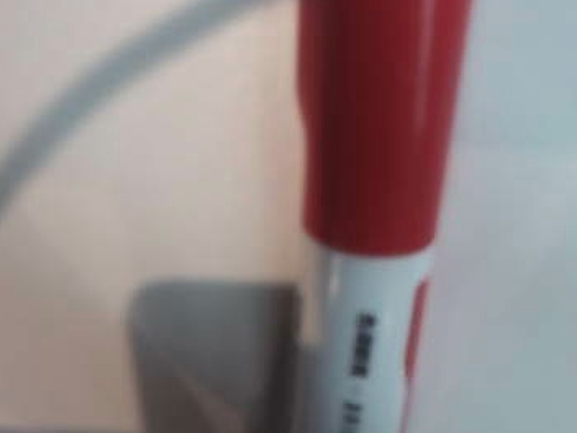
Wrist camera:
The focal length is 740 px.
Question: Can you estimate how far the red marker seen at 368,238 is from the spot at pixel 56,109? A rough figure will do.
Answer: 4 cm.

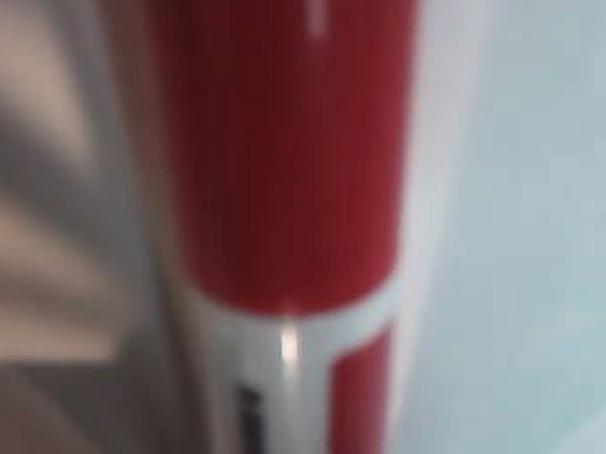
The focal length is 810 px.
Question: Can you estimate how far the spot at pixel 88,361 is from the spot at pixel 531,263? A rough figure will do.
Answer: 4 cm.

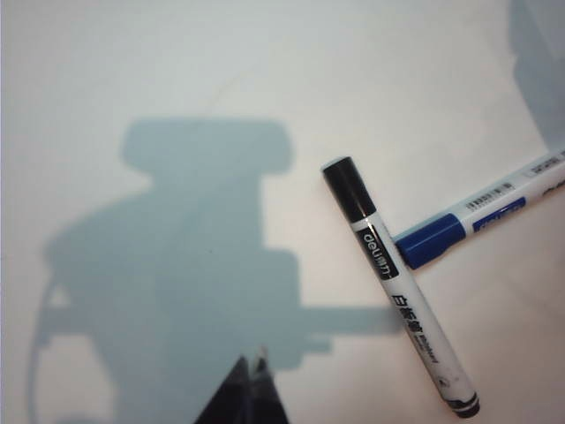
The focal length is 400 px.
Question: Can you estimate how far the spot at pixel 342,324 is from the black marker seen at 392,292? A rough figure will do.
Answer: 3 cm.

